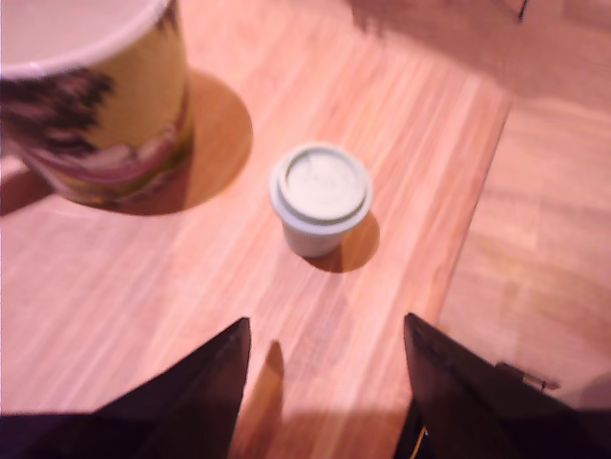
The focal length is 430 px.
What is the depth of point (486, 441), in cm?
7.7
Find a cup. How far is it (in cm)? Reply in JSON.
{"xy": [321, 190], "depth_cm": 14.6}
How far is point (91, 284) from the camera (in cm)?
16.6
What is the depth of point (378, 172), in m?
0.200
